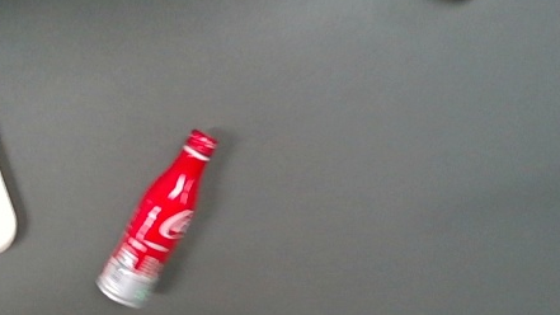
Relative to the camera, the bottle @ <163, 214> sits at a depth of 457 mm.
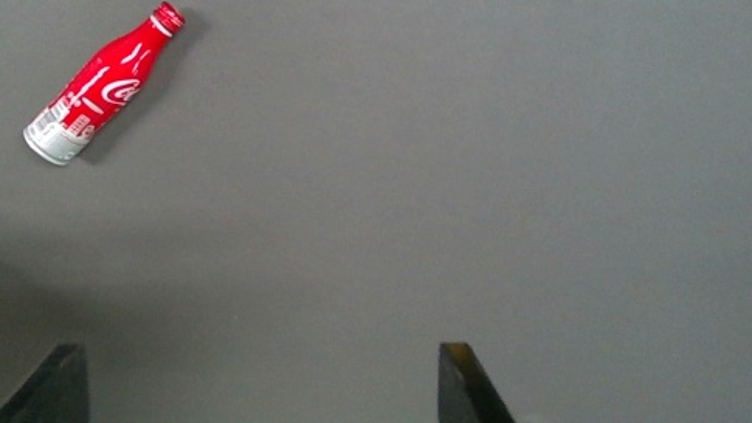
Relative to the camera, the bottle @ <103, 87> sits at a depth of 550 mm.
